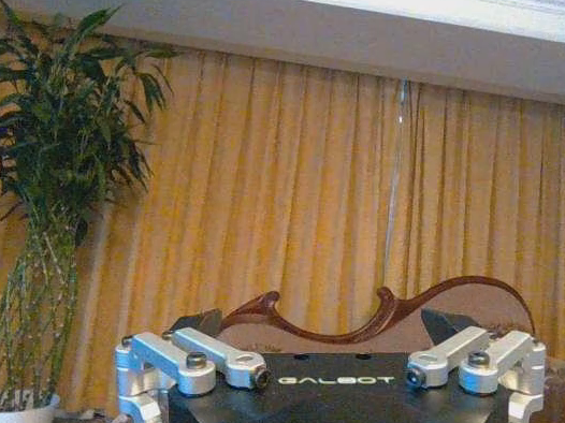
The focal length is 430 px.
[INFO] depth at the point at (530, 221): 275.6 cm
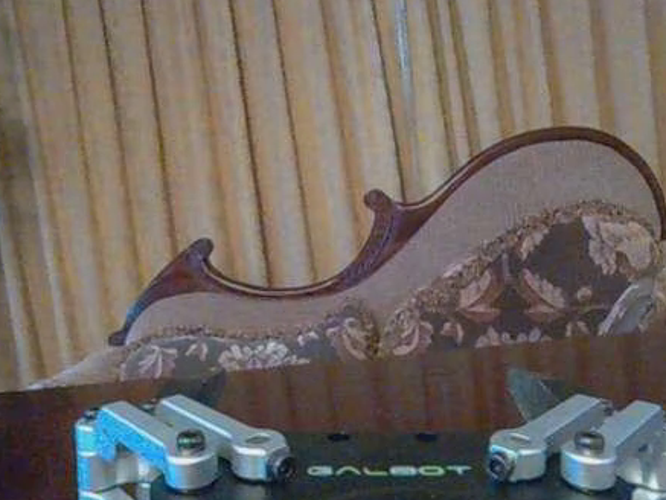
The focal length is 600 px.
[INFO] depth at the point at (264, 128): 231.7 cm
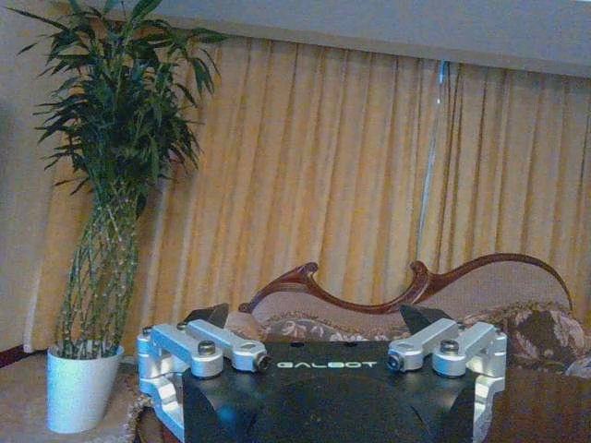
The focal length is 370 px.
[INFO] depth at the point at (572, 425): 48.5 cm
